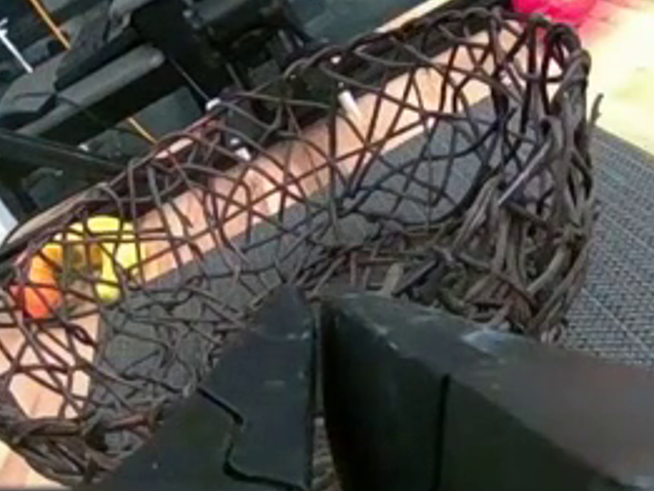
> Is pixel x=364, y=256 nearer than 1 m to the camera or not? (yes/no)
yes
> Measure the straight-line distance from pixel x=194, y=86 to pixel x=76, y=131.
Close to 178 mm.
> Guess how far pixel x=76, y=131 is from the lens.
About 1094 mm.
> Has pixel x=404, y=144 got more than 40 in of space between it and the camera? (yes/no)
no
